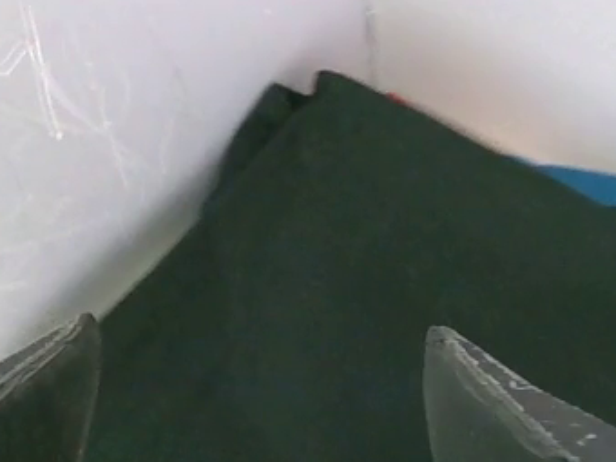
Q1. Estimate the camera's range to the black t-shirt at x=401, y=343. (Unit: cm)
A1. 28.3 cm.

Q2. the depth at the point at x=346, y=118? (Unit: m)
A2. 0.323 m.

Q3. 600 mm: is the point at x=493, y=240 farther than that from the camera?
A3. No.

